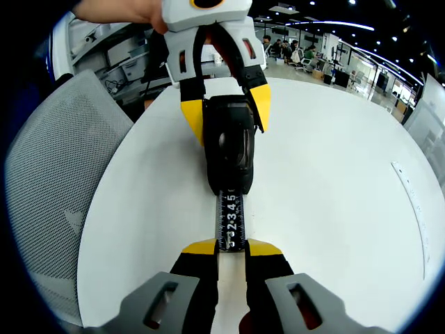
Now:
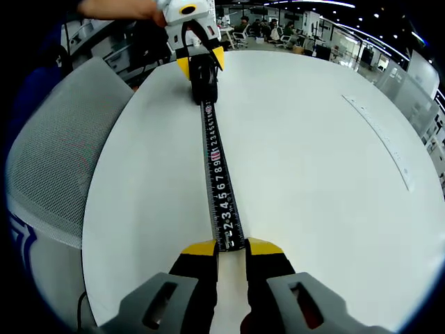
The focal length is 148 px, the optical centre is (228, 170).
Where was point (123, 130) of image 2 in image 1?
[107, 199]
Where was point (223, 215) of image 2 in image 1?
moved
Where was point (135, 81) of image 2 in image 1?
[150, 93]
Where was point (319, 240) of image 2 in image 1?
out of view
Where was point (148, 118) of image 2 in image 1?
[139, 193]
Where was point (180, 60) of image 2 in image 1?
[188, 103]
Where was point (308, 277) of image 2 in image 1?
on the gripper
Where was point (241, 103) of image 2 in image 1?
[286, 197]
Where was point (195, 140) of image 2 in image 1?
hidden
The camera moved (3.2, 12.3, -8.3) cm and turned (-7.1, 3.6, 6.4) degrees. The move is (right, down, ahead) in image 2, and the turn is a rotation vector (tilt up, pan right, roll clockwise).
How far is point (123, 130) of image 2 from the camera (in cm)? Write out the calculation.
In image 1: (107, 199)
Lens distortion: too large to triangulate
Estimated depth ≈ 23.5 cm
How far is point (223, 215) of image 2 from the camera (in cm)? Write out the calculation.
In image 1: it moved, so can't triangulate
Estimated depth ≈ 12.5 cm
